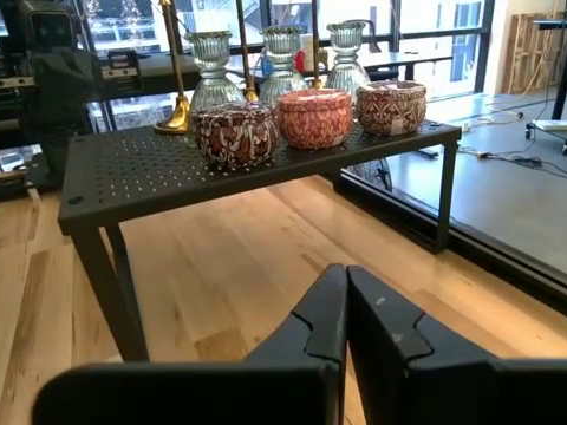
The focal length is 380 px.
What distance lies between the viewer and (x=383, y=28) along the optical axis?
4.015 metres

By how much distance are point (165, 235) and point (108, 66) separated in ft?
0.813

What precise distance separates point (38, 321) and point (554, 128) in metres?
3.853

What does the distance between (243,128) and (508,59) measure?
19.050ft

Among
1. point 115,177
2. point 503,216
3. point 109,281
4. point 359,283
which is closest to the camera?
point 359,283

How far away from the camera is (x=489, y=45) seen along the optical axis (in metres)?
4.716

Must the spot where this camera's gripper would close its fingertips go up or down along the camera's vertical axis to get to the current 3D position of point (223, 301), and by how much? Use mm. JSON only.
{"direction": "down", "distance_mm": 64}

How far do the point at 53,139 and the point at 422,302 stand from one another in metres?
0.597

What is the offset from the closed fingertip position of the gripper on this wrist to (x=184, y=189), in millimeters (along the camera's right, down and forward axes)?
(-83, -34, 145)

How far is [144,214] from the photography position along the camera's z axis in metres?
0.246

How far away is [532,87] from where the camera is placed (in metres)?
5.060

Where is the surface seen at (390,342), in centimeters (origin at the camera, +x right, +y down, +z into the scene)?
(1.8, 2.2, 6.3)

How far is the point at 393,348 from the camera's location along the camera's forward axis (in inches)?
2.39

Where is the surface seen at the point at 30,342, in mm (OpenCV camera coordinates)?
(-212, 110, 336)

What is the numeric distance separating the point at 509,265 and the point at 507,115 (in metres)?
4.319

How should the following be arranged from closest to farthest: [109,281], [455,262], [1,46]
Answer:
1. [109,281]
2. [455,262]
3. [1,46]

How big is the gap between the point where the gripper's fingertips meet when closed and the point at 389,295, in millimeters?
28

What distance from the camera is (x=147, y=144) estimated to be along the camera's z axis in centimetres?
36.8

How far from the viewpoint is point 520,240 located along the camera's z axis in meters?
1.915

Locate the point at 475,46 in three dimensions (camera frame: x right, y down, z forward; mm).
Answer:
(2461, -2129, 4692)

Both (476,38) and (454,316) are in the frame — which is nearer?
(454,316)

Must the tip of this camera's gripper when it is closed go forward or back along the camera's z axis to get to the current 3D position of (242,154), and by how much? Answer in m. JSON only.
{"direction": "forward", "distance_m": 0.164}

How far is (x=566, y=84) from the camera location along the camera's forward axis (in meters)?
3.163

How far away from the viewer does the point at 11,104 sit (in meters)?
0.487

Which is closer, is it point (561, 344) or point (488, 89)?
point (561, 344)

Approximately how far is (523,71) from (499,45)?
0.582m

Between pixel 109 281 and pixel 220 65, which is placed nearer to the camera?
pixel 109 281
